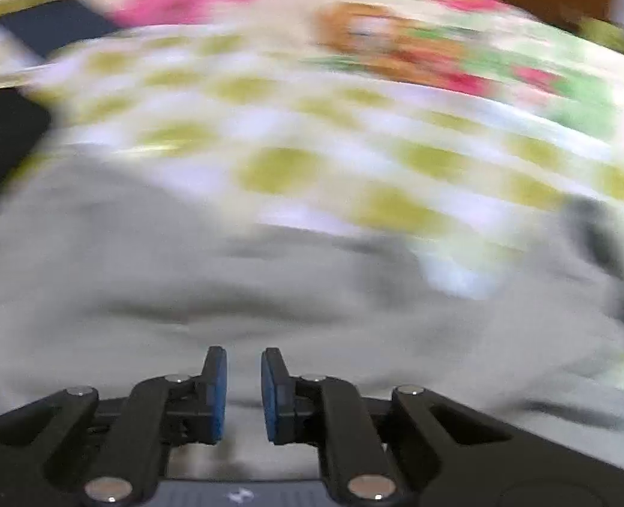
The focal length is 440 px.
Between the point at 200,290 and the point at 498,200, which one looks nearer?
the point at 200,290

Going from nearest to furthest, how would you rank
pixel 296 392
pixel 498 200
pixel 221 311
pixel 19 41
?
pixel 296 392, pixel 221 311, pixel 498 200, pixel 19 41

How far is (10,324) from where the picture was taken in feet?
0.744

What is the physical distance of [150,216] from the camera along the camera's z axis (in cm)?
28.9

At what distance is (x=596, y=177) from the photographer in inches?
16.98

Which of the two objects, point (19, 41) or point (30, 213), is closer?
point (30, 213)

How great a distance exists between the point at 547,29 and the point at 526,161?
0.601 meters

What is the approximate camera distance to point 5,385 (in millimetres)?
200

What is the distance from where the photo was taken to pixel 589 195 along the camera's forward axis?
16.35 inches

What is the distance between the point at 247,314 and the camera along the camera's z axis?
0.798 feet

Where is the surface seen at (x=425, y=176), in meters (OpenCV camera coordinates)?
(0.104, -0.068, 0.393)

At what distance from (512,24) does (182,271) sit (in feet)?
2.988

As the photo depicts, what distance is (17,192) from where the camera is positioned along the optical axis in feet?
1.037

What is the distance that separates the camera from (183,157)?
1.251ft

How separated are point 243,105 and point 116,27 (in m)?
0.441

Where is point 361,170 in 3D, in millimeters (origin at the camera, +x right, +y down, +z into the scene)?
(42, -68, 367)

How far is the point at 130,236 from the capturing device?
0.276 m

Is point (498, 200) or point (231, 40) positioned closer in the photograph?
point (498, 200)

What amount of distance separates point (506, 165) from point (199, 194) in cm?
29.9

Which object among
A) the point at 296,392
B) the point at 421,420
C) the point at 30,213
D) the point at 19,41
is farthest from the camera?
the point at 19,41

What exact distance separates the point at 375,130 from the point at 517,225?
18.3 cm

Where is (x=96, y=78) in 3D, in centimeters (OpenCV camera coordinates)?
(-27.1, -22.8, 49.8)

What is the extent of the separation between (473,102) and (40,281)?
0.506m
